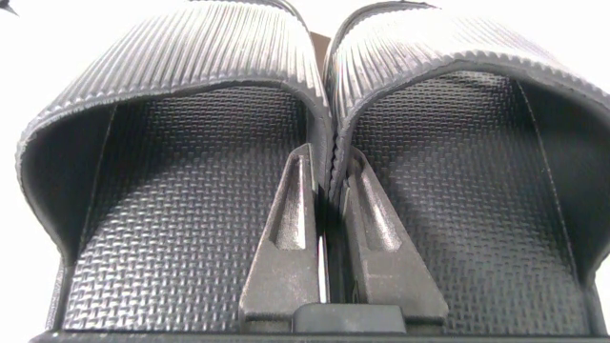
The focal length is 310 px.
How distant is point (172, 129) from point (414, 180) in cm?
14.0

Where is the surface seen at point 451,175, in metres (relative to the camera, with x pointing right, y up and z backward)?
(0.083, -0.003, -0.174)

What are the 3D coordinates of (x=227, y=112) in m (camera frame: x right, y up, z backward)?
(-0.045, 0.035, -0.186)

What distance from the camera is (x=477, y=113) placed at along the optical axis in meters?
0.186

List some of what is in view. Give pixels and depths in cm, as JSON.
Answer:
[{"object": "black slippers", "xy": [191, 113], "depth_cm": 18.6}]

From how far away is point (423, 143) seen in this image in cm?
18.0

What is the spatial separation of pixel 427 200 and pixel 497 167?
0.047 m

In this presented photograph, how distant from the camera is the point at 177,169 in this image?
6.75 inches

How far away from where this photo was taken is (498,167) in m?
0.176

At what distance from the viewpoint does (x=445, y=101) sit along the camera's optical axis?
0.609 ft

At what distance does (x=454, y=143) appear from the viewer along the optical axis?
180mm

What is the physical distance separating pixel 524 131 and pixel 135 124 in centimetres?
22.8

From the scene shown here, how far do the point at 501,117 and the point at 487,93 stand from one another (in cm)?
1.7

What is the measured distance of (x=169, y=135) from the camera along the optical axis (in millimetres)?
179

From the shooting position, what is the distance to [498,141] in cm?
18.2
